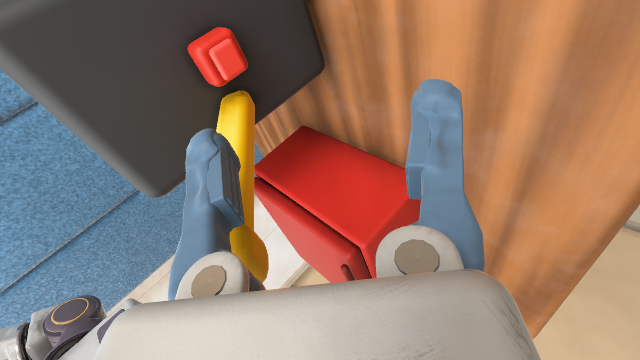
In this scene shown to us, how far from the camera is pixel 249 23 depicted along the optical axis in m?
0.219

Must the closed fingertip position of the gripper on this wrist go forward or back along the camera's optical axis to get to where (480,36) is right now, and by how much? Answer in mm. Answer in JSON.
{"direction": "forward", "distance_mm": 50}

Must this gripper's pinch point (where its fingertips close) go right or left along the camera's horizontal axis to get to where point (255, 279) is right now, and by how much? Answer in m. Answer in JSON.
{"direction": "left", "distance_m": 0.017}

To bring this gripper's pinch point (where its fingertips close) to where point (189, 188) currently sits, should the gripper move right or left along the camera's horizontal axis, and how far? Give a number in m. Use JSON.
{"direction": "left", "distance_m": 0.045}

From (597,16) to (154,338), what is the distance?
0.646ft

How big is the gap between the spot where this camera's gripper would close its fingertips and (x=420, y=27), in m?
0.126

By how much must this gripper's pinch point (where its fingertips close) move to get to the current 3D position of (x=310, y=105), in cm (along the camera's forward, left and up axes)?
(25.2, 1.1, 7.2)

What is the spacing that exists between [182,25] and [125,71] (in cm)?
4.6

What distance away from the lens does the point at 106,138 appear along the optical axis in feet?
0.614

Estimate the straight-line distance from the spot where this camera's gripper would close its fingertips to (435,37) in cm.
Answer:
12.5

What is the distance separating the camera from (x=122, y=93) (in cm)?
18.4

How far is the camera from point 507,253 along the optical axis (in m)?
0.291

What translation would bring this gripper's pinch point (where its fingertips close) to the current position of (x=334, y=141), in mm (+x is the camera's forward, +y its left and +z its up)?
(256, -19, 27)

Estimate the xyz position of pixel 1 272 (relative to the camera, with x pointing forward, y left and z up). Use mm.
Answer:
(861, 925, -269)

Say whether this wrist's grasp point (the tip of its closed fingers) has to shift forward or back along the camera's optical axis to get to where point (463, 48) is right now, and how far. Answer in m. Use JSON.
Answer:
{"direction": "forward", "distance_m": 0.062}

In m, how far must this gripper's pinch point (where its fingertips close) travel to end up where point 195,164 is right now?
0.049

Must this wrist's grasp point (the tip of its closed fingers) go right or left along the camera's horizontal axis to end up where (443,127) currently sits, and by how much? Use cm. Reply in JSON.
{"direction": "right", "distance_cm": 3.9}

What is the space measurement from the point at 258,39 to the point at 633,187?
259 mm

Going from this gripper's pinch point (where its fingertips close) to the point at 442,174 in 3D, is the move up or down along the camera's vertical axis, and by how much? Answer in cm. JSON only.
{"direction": "down", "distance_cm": 2.0}

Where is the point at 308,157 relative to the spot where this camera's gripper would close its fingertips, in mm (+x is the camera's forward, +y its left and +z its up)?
(250, 13, 7)
